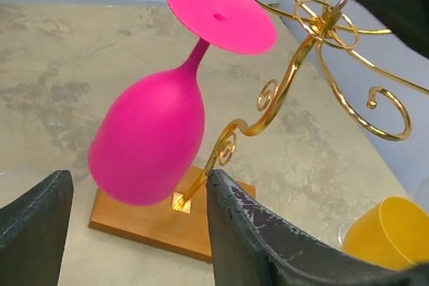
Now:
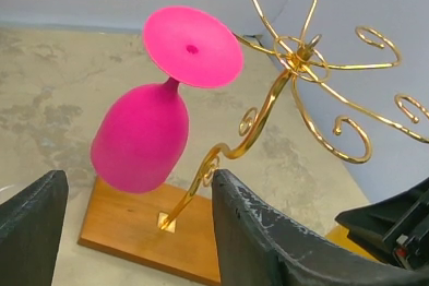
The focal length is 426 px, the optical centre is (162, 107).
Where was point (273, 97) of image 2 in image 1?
[295, 67]
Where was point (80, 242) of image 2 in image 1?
[91, 226]
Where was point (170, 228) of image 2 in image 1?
[185, 209]
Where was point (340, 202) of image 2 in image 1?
[364, 177]
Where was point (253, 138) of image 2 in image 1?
[273, 112]
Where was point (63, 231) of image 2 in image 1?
[73, 214]
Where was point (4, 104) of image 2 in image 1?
[9, 83]
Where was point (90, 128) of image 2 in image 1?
[99, 105]
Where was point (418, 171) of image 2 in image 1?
out of view
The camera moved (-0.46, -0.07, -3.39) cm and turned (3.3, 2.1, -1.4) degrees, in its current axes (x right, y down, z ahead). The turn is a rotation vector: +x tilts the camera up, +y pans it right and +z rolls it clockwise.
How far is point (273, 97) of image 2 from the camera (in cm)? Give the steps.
In image 1: (295, 67)
Lens distortion: small
Corrected for the turn = (295, 67) rotated by (-3.3, -2.1, 1.4) degrees = (278, 95)
Shift in x = 278 - 273 = 5 px, too small to triangulate
Depth: about 39.2 cm
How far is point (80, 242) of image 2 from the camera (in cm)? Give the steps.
In image 1: (91, 226)
Lens distortion: small
Corrected for the turn = (91, 226) rotated by (-3.3, -2.1, 1.4) degrees = (70, 252)
Shift in x = 70 - 80 = -10 px
Pixels from centre = 70 - 162 = -92 px
Depth = (focal length * move right - pixels from centre * move ahead) / shift = (426 * (-0.46) - (-92) * (-3.39)) / (-10) = (-195.96 - 311.88) / (-10) = -507.84 / (-10) = 50.8 cm
